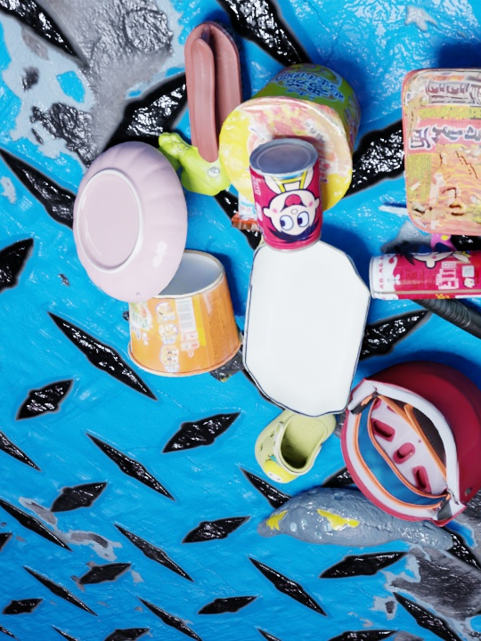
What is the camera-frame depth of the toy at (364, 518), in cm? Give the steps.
Edges: (257, 527), (454, 542)
True span across the line of sight ≈ 31.8 cm
Span in the image = sqrt((454 - 257)^2 + (542 - 527)^2) = 198 px
Focal length ≈ 820 px
Depth = focal length * true span / span in the image = 820 * 31.8 / 198 = 131.7 cm
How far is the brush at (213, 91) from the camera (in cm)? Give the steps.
Edges: (207, 21), (215, 160)
True span across the line of sight ≈ 14.8 cm
Span in the image = sqrt((215 - 207)^2 + (160 - 21)^2) = 139 px
Depth = focal length * true span / span in the image = 820 * 14.8 / 139 = 87.3 cm
